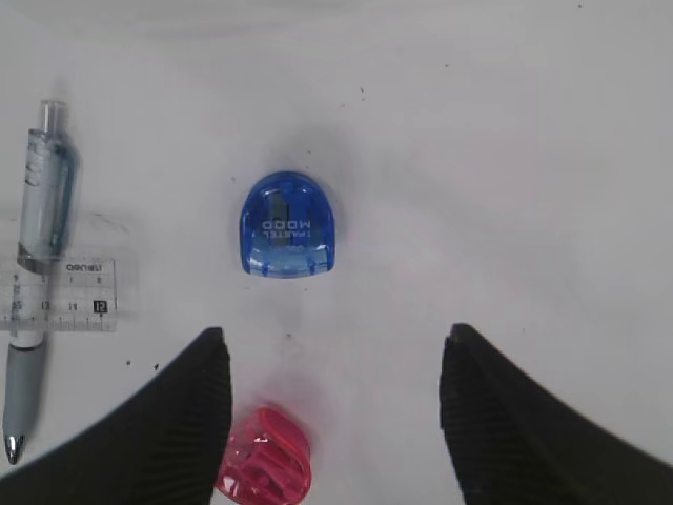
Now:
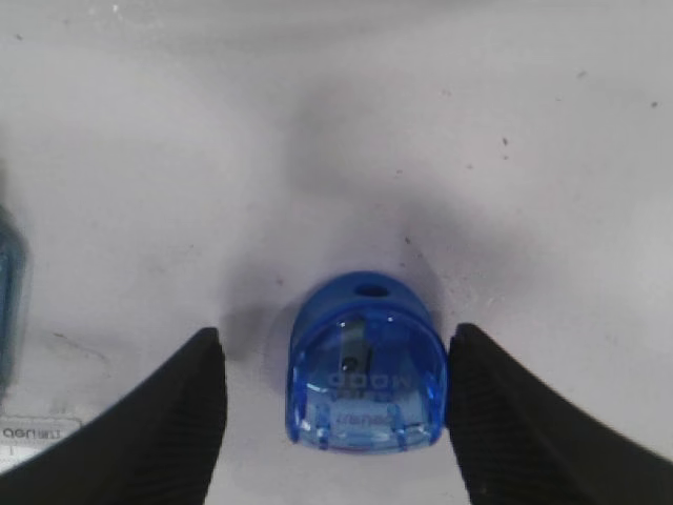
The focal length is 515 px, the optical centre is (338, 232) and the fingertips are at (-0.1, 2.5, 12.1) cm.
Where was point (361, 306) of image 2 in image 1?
[279, 181]
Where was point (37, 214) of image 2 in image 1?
[86, 136]
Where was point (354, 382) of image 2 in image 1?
[277, 226]
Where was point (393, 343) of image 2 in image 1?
[300, 201]
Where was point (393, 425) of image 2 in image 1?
[306, 260]
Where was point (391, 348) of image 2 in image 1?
[299, 204]
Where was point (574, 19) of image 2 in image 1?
out of view
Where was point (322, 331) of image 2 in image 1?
[257, 197]
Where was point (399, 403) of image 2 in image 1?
[307, 242]
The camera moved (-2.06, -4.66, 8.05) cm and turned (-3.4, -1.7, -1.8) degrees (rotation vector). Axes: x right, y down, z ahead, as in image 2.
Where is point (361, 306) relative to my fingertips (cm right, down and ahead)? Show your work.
Match in image 1: (279, 181)
Lens distortion: small
Without the rotation = (279, 181) rotated by (3.4, 1.7, 1.8) degrees = (296, 149)
Disparity in y = 149 − 306 = -157 px
Pixels from centre = 149 − 232 = -83 px
Depth = (focal length × move down − pixels from centre × move ahead) / disparity = (515 × (-4.66) − (-83) × 8.05) / (-157) = (-2399.9 − (-668.15)) / (-157) = -1731.75 / (-157) = 11.0 cm
Right of the camera = (x − centre x) × depth / focal length = (361 − 338) × 11.0 / 515 = 0.5 cm
Down from the camera = (y − centre y) × depth / focal length = (306 − 232) × 11.0 / 515 = 1.6 cm
Offset = (right, down, depth) − fingertips = (0.5, 1.6, 11.0) − (-0.1, 2.5, 12.1) = (0.6, -0.9, -1.1) cm
Is that point where the fingertips would close? maybe
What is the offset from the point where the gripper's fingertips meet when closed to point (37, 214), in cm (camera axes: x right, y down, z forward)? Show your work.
Match in image 1: (86, 136)
Lens distortion: small
Without the rotation = (86, 136) rotated by (3.4, 1.7, 1.8) degrees = (105, 98)
Disparity in y = 98 − 214 = -116 px
Pixels from centre = 98 − 232 = -134 px
Depth = (focal length × move down − pixels from centre × move ahead) / disparity = (515 × (-4.66) − (-134) × 8.05) / (-116) = (-2399.9 − (-1078.7)) / (-116) = -1321.2 / (-116) = 11.4 cm
Right of the camera = (x − centre x) × depth / focal length = (37 − 338) × 11.4 / 515 = -6.7 cm
Down from the camera = (y − centre y) × depth / focal length = (214 − 232) × 11.4 / 515 = -0.4 cm
Offset = (right, down, depth) − fingertips = (-6.7, -0.4, 11.4) − (-0.1, 2.5, 12.1) = (-6.6, -2.9, -0.7) cm
Is that point where the fingertips would close? no
